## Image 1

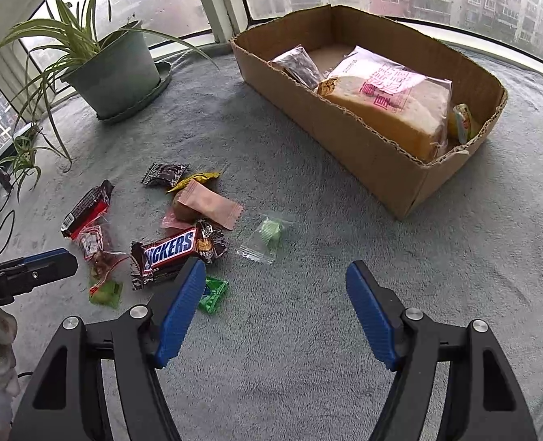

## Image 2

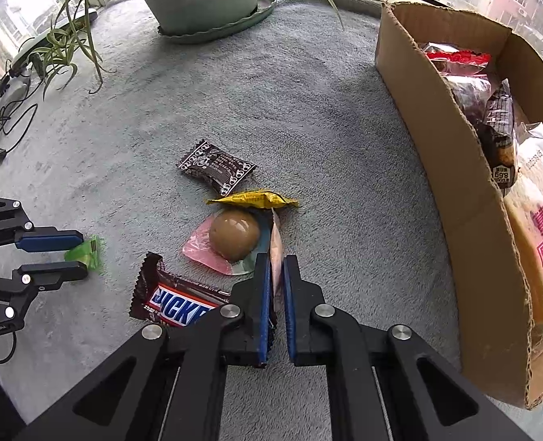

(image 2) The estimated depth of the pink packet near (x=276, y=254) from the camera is 12.5 centimetres.
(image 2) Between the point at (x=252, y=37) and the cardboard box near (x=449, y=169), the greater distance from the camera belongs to the point at (x=252, y=37).
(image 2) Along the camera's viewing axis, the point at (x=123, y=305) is 13.7 centimetres out.
